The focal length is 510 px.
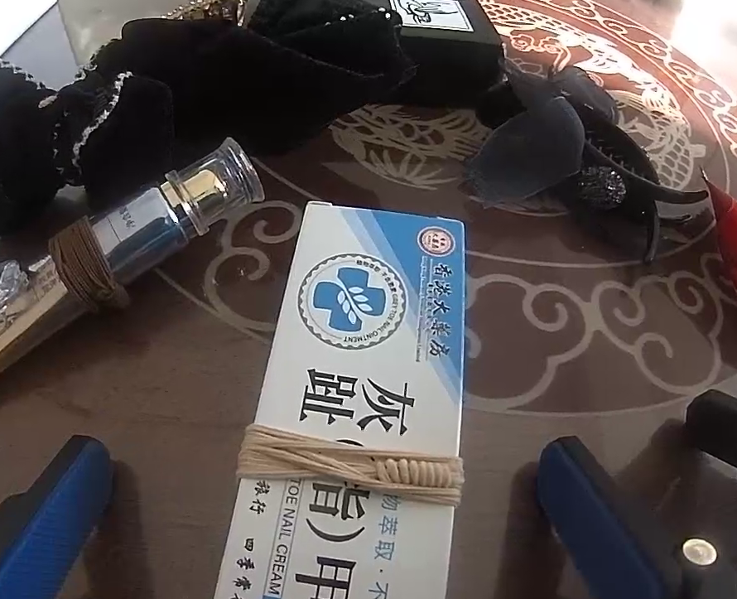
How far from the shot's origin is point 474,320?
142mm

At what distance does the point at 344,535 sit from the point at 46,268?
10.1cm

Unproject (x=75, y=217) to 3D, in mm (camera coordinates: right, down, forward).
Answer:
(-101, -29, 154)

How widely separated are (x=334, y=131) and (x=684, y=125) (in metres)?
0.183

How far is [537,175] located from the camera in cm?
15.8

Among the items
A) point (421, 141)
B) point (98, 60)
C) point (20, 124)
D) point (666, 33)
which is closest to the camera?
point (20, 124)

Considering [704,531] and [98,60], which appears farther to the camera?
[98,60]

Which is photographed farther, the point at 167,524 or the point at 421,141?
the point at 421,141

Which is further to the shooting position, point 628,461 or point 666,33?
point 666,33

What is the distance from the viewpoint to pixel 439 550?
0.084 m

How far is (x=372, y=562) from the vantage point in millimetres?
82

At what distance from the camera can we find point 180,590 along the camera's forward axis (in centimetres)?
9.5

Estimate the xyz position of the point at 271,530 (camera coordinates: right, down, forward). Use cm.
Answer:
(-1.7, 4.2, 8.4)

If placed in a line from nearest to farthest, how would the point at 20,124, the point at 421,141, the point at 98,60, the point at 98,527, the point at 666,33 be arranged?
the point at 98,527
the point at 20,124
the point at 98,60
the point at 421,141
the point at 666,33

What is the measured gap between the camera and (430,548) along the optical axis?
84 millimetres

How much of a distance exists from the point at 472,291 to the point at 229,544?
0.318 ft

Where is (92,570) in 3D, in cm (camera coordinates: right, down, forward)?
(-6.3, 6.4, 9.4)

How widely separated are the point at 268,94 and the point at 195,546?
11.5 centimetres

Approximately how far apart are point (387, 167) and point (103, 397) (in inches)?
4.68

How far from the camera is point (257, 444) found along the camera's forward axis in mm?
92

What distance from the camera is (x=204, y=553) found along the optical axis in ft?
0.331

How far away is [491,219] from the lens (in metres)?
0.164

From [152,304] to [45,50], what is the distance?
214 millimetres
